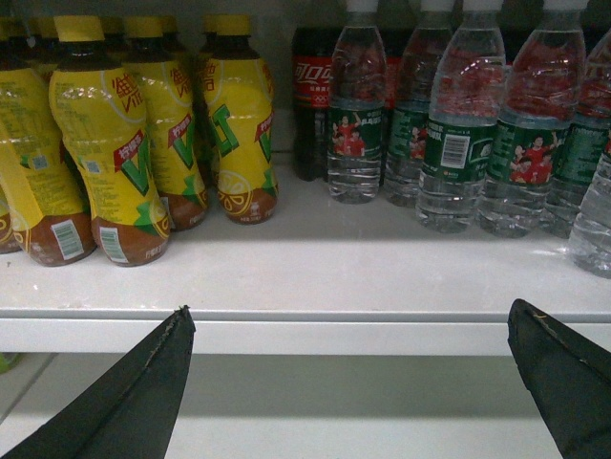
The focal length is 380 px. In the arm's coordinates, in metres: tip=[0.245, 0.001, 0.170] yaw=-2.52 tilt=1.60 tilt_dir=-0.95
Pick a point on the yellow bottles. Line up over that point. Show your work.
Yellow bottles: at (115, 142)
Spot straight below the gripper: below the picture
Gap right in the picture ≈ -0.162 m
Gap up in the picture ≈ 0.221 m
Picture right, in the arm's axes = (cos(yaw), sin(yaw)) = (cos(-2.52), sin(-2.52)) = (-0.813, -0.582)
Picture up, in the arm's axes = (-sin(yaw), cos(yaw)) = (0.582, -0.813)
Move = gap right · picture right + gap up · picture up = -0.162 · (-0.813, -0.582) + 0.221 · (0.582, -0.813) = (0.260, -0.085) m
New position = tip + move = (0.245, 0.001) + (0.260, -0.085) = (0.505, -0.084) m
Distance to move = √(0.260² + (-0.085)²) = 0.274 m
Already lined up (within 0.02 m)? 0.274 ≥ 0.02, so no
